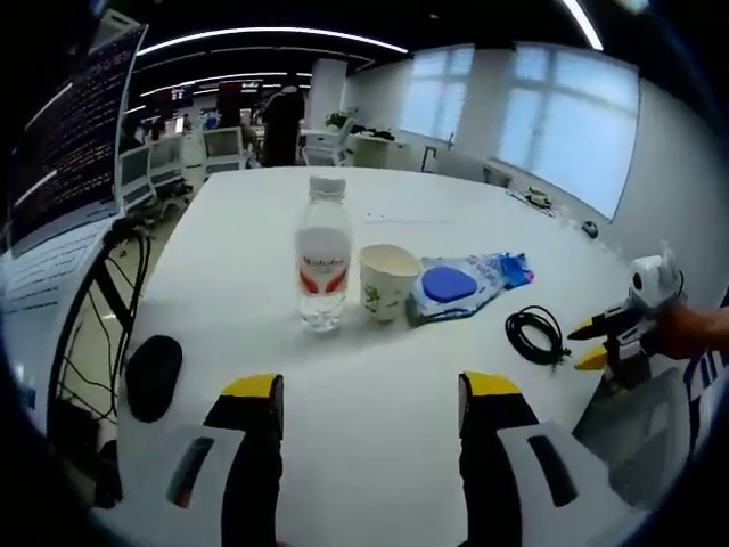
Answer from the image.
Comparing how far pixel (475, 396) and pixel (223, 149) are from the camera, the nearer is pixel (475, 396).
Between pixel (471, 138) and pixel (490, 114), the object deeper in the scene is pixel (471, 138).
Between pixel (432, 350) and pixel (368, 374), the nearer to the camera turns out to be pixel (368, 374).
